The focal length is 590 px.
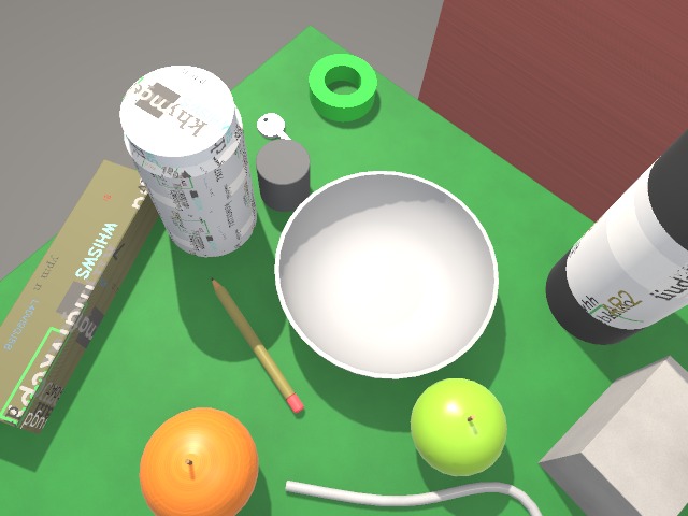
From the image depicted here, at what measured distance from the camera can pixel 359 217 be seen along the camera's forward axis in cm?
45.7

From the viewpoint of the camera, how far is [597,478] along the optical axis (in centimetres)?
34.4

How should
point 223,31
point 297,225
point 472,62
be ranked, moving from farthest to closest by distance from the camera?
point 223,31 → point 472,62 → point 297,225

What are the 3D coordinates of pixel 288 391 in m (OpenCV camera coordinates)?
(-0.038, 0.092, 0.405)

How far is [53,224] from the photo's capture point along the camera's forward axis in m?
1.29

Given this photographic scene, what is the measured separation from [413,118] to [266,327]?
0.736 ft

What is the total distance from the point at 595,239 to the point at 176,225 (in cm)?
27.6

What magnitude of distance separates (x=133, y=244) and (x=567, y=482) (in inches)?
13.46

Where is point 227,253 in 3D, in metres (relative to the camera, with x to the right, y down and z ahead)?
(-0.088, -0.004, 0.445)

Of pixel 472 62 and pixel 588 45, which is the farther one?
pixel 472 62

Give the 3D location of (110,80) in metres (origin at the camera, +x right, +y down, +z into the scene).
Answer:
(-0.576, -0.438, 1.452)

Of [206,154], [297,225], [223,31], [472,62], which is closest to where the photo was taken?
[206,154]

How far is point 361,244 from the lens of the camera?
457 millimetres

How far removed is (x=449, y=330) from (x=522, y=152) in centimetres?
58.0

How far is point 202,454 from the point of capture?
1.091 ft

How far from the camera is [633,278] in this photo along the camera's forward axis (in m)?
0.35

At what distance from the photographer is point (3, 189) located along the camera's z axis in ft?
4.31

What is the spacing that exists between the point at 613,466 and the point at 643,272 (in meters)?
0.11

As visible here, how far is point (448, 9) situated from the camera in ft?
2.67

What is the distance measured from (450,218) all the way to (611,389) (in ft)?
0.54

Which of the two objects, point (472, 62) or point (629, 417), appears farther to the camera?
point (472, 62)

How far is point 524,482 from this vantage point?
397 mm
